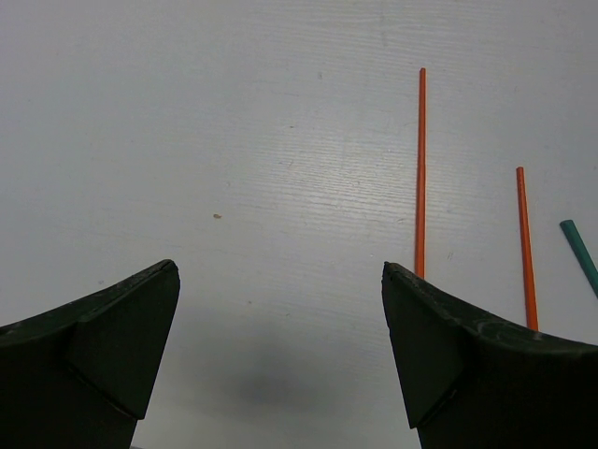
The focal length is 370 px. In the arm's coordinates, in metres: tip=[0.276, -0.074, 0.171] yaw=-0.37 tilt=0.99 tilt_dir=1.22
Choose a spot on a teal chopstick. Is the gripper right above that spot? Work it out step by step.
Teal chopstick: pixel (567, 226)
Where the gripper would land: (295, 268)
Gap right in the image ≈ 0.219 m
Gap up in the image ≈ 0.032 m
Image right, in the arm's axes = (cos(yaw), sin(yaw)) = (cos(-0.37), sin(-0.37)) = (0.932, -0.362)
Image up, in the arm's axes = (-sin(yaw), cos(yaw)) = (0.362, 0.932)
Move = gap right × image right + gap up × image up = 0.219 × (0.932, -0.362) + 0.032 × (0.362, 0.932) = (0.216, -0.049) m
New position = tip + move = (0.276, -0.074) + (0.216, -0.049) = (0.492, -0.123) m
Length of the move = √(0.216² + (-0.049)²) = 0.221 m
Lined up (within 0.02 m)? 0.221 ≥ 0.02, so no
